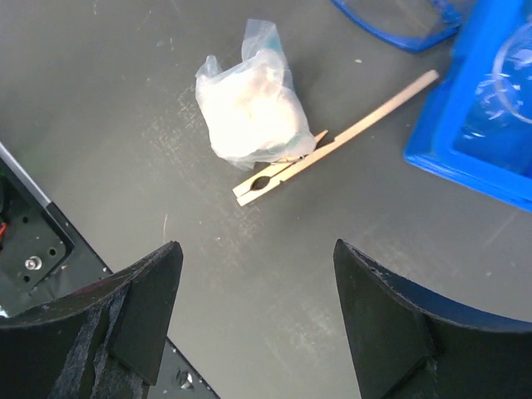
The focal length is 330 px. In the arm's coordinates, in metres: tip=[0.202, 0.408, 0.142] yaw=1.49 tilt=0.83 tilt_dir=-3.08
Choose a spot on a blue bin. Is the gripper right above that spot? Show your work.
Blue bin: pixel (480, 39)
Spot straight below the gripper: (282, 218)
Error right in the picture ≈ 0.109 m
Error up in the picture ≈ 0.103 m
Picture right, in the arm's axes = (cos(yaw), sin(yaw)) = (cos(1.49), sin(1.49)) = (0.081, 0.997)
Picture up, in the arm's axes = (-sin(yaw), cos(yaw)) = (-0.997, 0.081)
Move = error right * picture right + error up * picture up = 0.109 * (0.081, 0.997) + 0.103 * (-0.997, 0.081) = (-0.094, 0.117) m
Target = tip + move = (0.202, 0.408) + (-0.094, 0.117) = (0.108, 0.525) m
Length of the move = sqrt((-0.094)^2 + 0.117^2) = 0.150 m
Lined up (within 0.02 m)? 0.150 >= 0.02, so no
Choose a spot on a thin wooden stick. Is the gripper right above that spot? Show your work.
Thin wooden stick: pixel (427, 78)
Spot straight below the gripper: (282, 218)
Error right in the picture ≈ 0.107 m
Error up in the picture ≈ 0.107 m
Picture right, in the arm's axes = (cos(yaw), sin(yaw)) = (cos(1.49), sin(1.49)) = (0.081, 0.997)
Picture up, in the arm's axes = (-sin(yaw), cos(yaw)) = (-0.997, 0.081)
Move = error right * picture right + error up * picture up = 0.107 * (0.081, 0.997) + 0.107 * (-0.997, 0.081) = (-0.098, 0.115) m
Target = tip + move = (0.202, 0.408) + (-0.098, 0.115) = (0.104, 0.523) m
Length of the move = sqrt((-0.098)^2 + 0.115^2) = 0.151 m
Lined up (within 0.02 m)? 0.151 >= 0.02, so no
